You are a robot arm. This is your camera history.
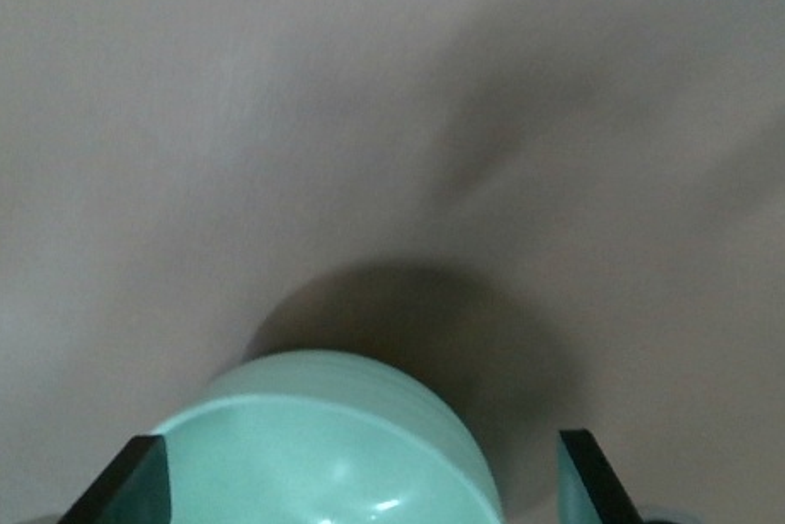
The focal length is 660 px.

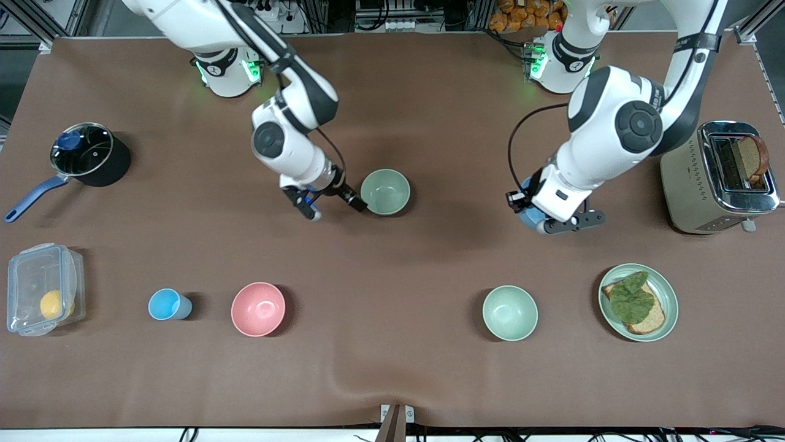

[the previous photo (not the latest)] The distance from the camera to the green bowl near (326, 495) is 26.1 cm.
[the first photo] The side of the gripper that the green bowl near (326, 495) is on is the left.
